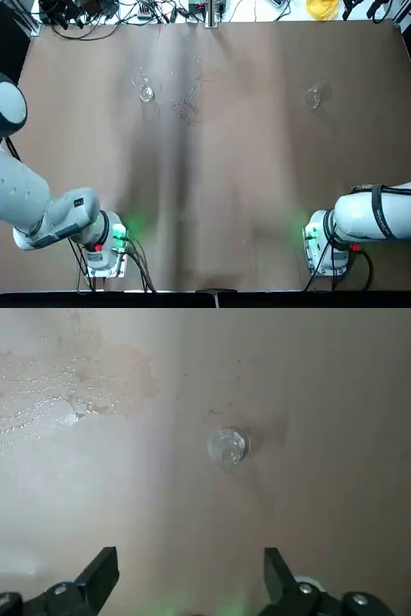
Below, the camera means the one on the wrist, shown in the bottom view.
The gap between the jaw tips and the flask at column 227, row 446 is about 446 millimeters.
